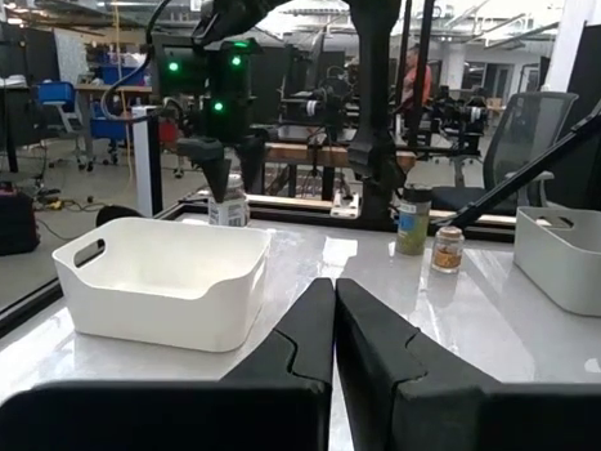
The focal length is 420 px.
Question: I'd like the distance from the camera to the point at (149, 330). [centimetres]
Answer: 38 centimeters.

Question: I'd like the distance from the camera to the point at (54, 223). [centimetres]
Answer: 319 centimeters.

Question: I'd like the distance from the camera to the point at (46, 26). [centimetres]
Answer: 424 centimeters.

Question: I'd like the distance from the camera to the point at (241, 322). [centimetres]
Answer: 39 centimeters.

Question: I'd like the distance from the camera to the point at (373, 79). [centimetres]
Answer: 66 centimeters.

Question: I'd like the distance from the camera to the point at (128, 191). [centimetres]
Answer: 396 centimeters.

